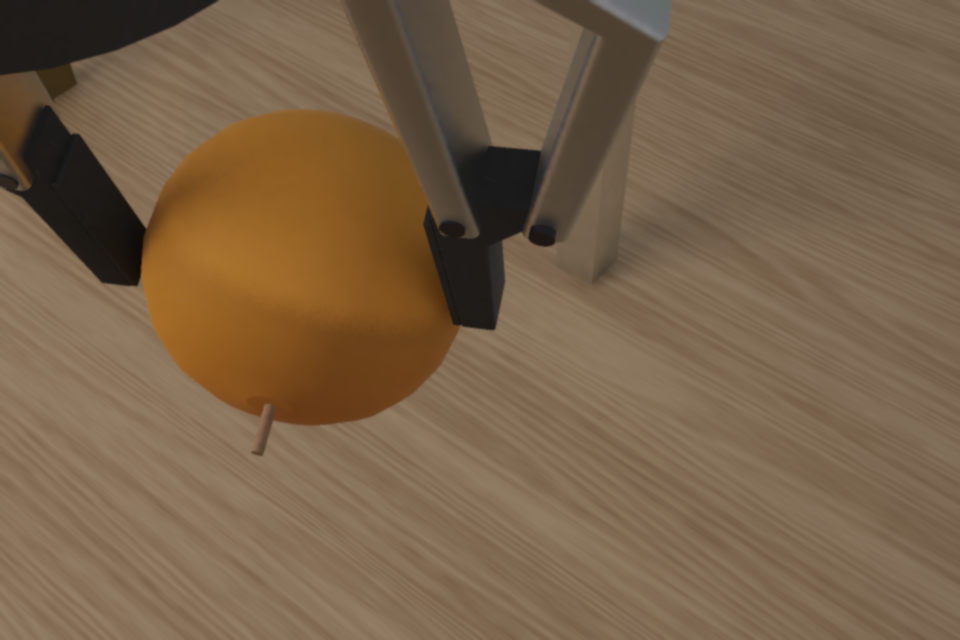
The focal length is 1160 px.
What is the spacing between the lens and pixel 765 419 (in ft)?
4.688

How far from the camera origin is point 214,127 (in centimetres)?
179.0

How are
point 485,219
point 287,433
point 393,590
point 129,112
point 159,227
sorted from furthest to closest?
1. point 129,112
2. point 287,433
3. point 393,590
4. point 159,227
5. point 485,219

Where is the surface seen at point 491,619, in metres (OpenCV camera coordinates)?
(0.012, 0.325, 1.262)

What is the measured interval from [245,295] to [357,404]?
1.35 inches

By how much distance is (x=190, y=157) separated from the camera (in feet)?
0.770

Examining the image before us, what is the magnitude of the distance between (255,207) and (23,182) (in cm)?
4.1

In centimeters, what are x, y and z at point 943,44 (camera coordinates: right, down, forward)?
(76.0, -45.1, 190.8)

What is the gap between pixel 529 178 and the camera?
0.628 feet

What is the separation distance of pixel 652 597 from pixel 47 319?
0.863 meters

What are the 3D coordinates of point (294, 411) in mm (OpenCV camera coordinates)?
(-37, 18, 235)

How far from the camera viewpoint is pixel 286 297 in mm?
215

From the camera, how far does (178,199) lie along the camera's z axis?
0.740 feet

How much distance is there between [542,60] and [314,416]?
1715 mm

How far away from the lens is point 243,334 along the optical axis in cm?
21.9

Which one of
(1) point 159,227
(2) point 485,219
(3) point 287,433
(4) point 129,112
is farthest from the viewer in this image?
(4) point 129,112

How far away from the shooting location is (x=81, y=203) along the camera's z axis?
0.220 m

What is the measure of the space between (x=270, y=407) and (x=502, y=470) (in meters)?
1.164

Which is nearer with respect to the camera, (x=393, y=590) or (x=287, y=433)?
(x=393, y=590)

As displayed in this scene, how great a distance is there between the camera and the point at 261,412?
9.46 inches

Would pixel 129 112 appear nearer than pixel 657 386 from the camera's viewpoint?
No

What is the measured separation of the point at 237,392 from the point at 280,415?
1.1 centimetres

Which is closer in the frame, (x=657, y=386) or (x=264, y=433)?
(x=264, y=433)
